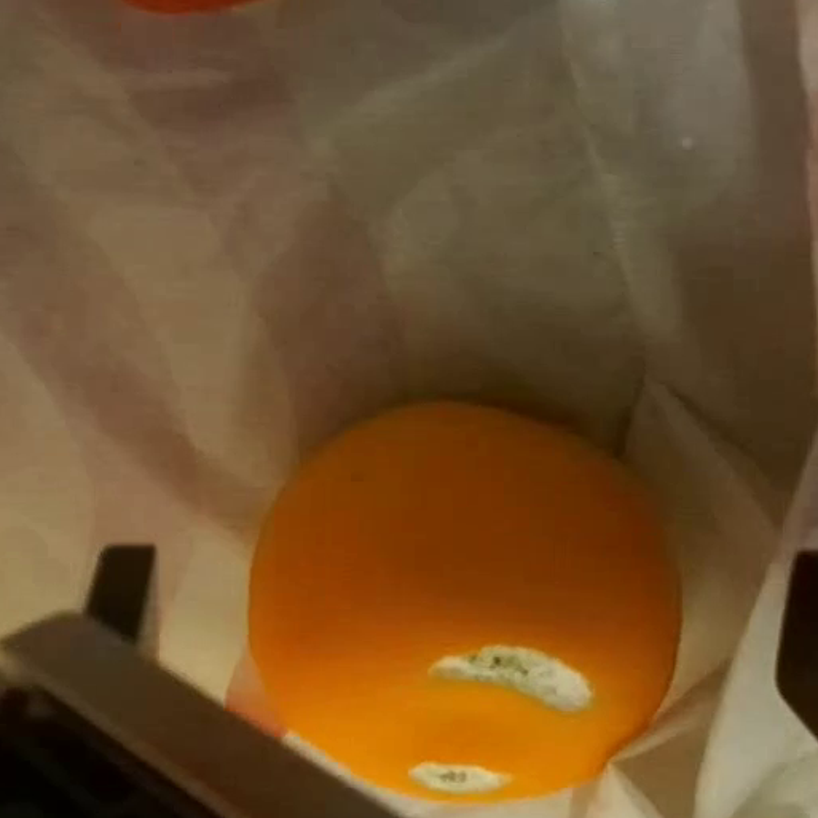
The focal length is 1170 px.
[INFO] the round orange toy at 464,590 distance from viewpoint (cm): 15.8
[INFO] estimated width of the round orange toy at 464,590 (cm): 6.1
